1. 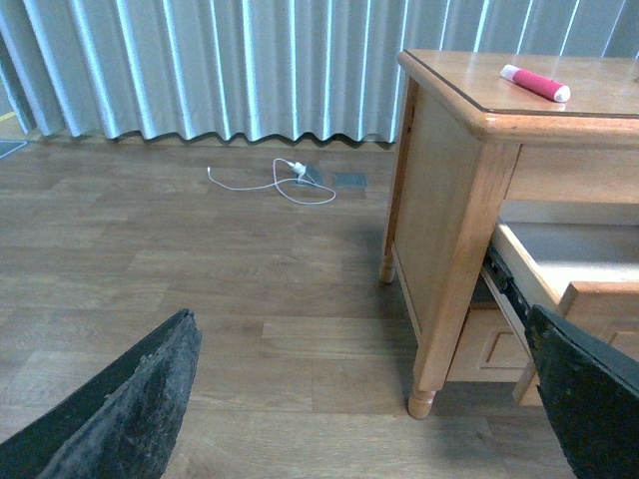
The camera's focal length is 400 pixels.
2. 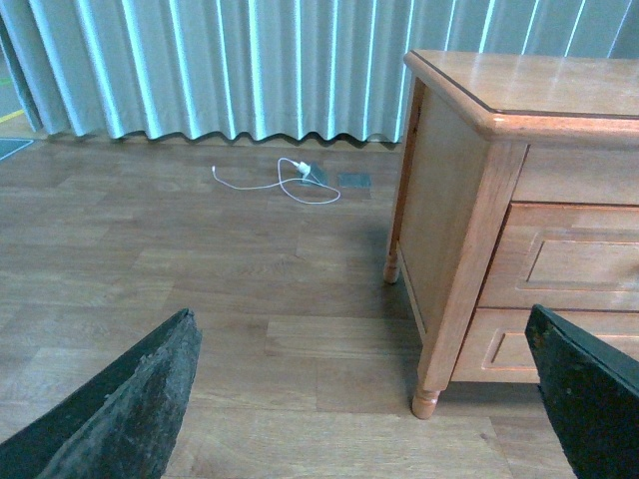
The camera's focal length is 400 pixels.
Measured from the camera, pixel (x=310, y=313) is 3 ft away.
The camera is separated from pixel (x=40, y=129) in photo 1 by 5 ft.
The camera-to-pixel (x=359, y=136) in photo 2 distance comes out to 6 ft.
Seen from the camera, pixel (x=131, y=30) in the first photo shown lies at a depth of 5 ft.
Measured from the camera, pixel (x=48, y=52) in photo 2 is 5 ft away.
